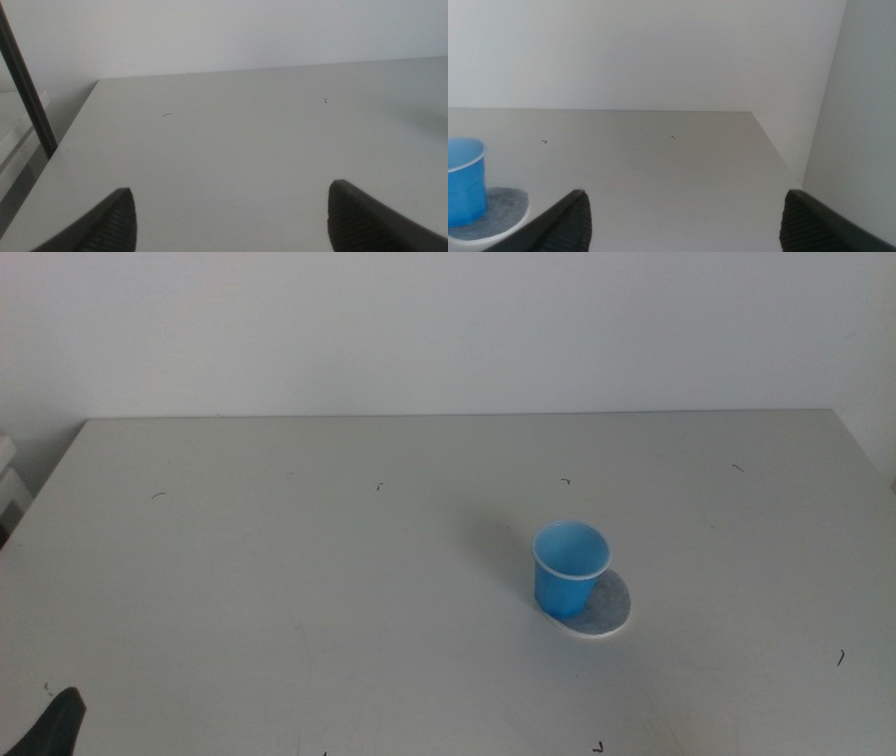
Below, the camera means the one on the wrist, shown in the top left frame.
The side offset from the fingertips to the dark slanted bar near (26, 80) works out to 25 cm to the left.
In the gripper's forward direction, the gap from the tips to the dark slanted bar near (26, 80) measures 29 cm.
